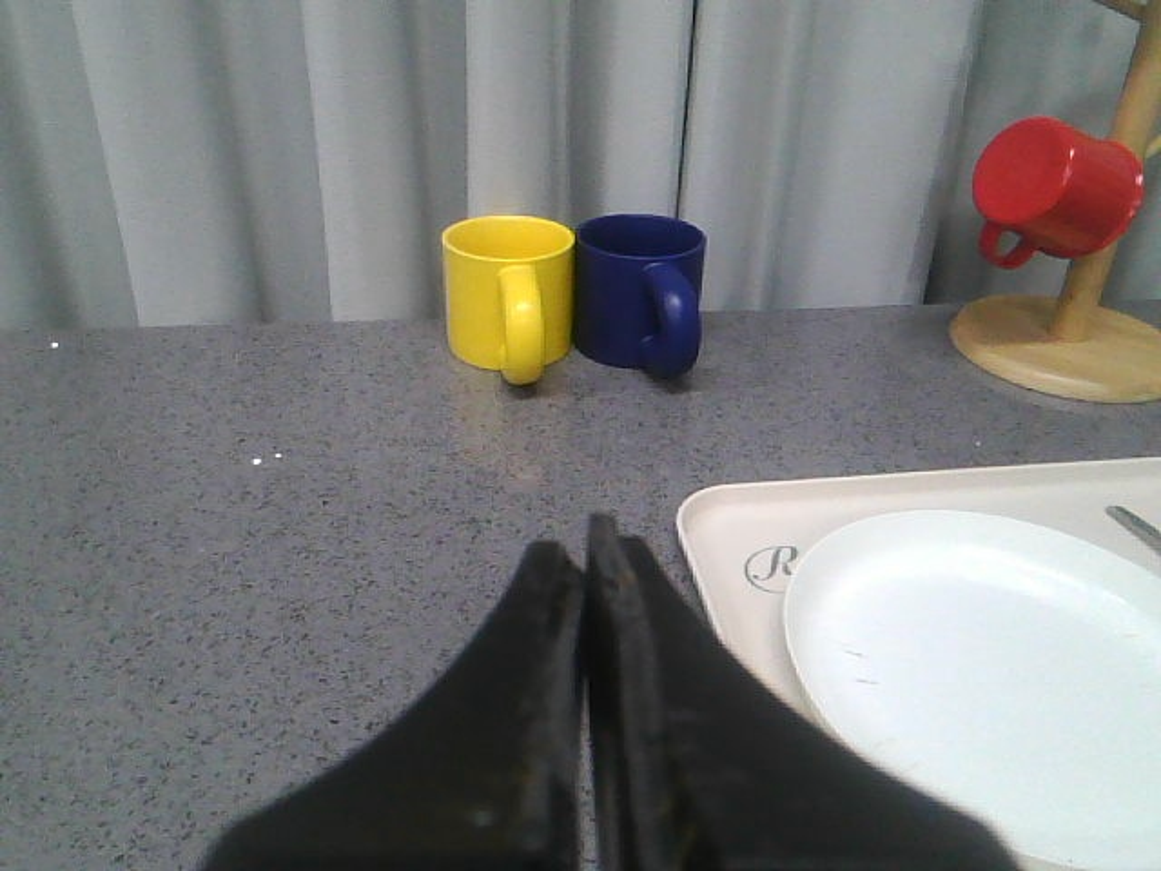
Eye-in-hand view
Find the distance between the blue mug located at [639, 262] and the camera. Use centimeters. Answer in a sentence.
The depth of the blue mug located at [639, 262] is 56.6 centimeters.
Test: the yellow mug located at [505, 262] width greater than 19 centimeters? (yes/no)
no
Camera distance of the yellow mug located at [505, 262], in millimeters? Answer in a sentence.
The yellow mug located at [505, 262] sits 560 millimeters from the camera.
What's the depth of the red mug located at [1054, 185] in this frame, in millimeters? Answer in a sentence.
Looking through the camera, the red mug located at [1054, 185] is about 508 millimeters away.
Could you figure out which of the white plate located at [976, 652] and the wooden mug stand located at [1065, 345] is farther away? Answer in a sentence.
Of the white plate located at [976, 652] and the wooden mug stand located at [1065, 345], the one with the larger depth is the wooden mug stand.
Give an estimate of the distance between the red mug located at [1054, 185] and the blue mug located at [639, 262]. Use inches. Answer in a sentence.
The vector from the red mug located at [1054, 185] to the blue mug located at [639, 262] has a length of 9.5 inches.
